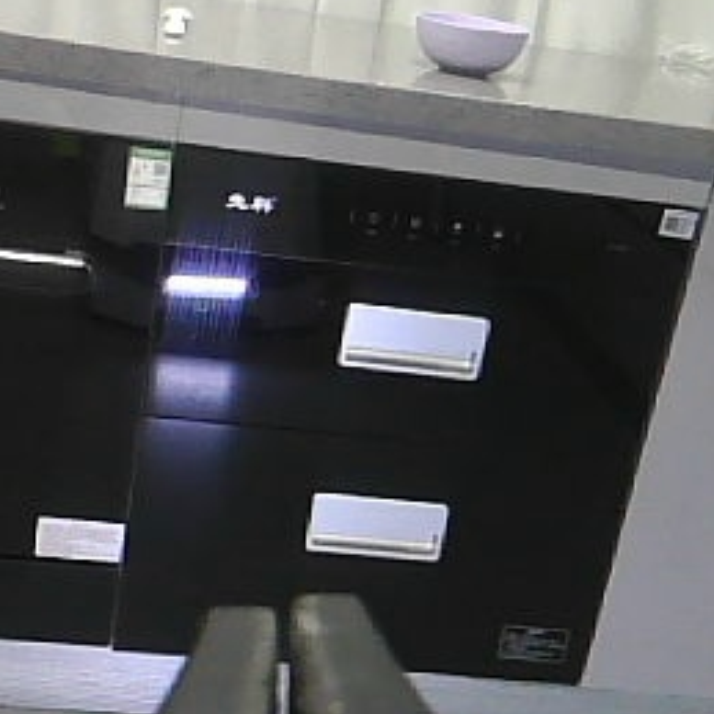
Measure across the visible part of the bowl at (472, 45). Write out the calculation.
Real span ≈ 11.7 cm
Endpoints: (416, 34), (519, 55)
Apparent span = √((519 - 416)² + (55 - 34)²) = 105 px
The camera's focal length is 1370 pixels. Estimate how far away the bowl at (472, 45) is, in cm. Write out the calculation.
Depth = focal length × real span / apparent span = 1370 × 11.7 / 105 = 152.7 cm
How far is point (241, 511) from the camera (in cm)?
158.3
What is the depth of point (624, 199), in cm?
149.1
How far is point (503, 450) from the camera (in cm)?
158.9
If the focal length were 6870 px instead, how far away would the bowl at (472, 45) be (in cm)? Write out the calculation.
Depth = focal length × real span / apparent span = 6870 × 11.7 / 105 = 765.5 cm
